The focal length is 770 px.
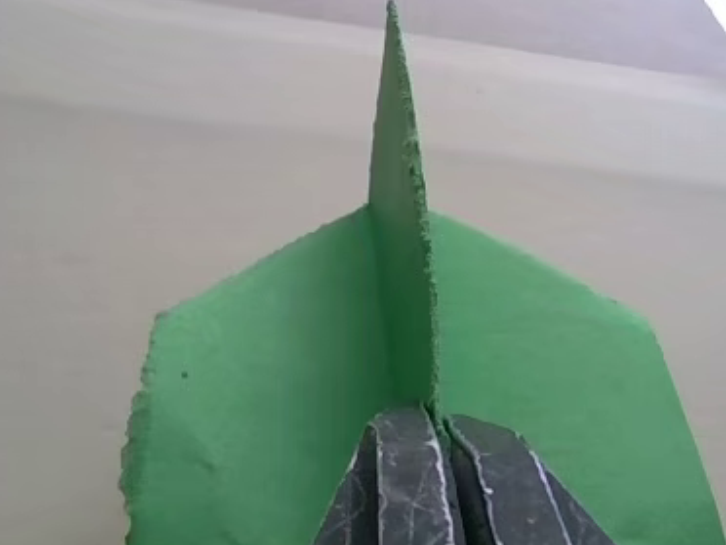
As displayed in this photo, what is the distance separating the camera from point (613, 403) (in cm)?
13.4

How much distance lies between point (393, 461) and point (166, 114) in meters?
0.169

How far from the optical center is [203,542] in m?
0.101

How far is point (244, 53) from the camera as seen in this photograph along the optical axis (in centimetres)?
24.8

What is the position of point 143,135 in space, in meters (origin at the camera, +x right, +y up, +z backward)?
(-0.059, 0.037, -0.212)

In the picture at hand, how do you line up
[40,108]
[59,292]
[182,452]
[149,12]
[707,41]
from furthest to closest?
[707,41], [149,12], [40,108], [59,292], [182,452]

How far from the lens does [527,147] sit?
0.835ft

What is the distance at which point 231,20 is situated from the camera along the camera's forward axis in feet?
0.847

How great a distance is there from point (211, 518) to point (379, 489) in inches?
1.61

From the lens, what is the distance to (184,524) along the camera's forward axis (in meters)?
0.104

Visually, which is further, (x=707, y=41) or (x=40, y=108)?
(x=707, y=41)

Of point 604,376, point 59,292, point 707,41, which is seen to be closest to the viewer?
point 604,376

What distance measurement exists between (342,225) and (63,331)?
0.221ft

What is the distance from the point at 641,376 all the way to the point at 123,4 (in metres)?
0.196

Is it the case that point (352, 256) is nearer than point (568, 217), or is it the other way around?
point (352, 256)

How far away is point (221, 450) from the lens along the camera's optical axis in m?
0.108

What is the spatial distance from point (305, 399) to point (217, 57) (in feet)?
0.515

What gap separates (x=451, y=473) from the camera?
0.250 feet

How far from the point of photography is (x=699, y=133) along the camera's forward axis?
27.9cm

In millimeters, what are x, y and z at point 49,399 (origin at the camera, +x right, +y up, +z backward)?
(-64, -26, -156)

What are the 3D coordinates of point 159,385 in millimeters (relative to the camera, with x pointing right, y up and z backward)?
(-32, -18, -120)

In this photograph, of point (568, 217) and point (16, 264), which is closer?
point (16, 264)
